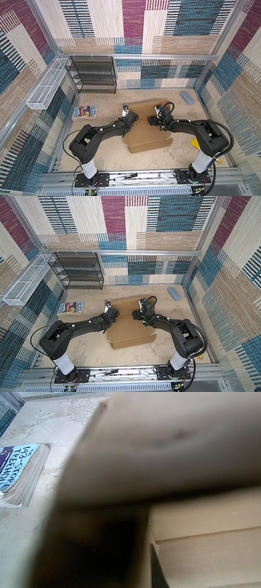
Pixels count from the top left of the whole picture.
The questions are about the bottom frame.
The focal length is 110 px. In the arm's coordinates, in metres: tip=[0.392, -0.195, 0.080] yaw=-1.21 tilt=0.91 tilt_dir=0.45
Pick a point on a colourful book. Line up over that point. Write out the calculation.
Colourful book: pixel (16, 473)
Going straight down, the gripper lands at: (148, 546)
Error right in the picture ≈ -0.240 m
Error up in the picture ≈ 0.114 m
Picture right, in the arm's axes = (cos(yaw), sin(yaw)) = (cos(-1.21), sin(-1.21)) = (0.353, -0.936)
Picture up, in the arm's axes = (-sin(yaw), cos(yaw)) = (0.936, 0.353)
Move = error right × picture right + error up × picture up = -0.240 × (0.353, -0.936) + 0.114 × (0.936, 0.353) = (0.022, 0.265) m
Target = tip + move = (0.392, -0.195) + (0.022, 0.265) = (0.414, 0.070) m
Length of the move = √(0.022² + 0.265²) = 0.266 m
Already lined up (within 0.02 m)? 0.266 ≥ 0.02, so no
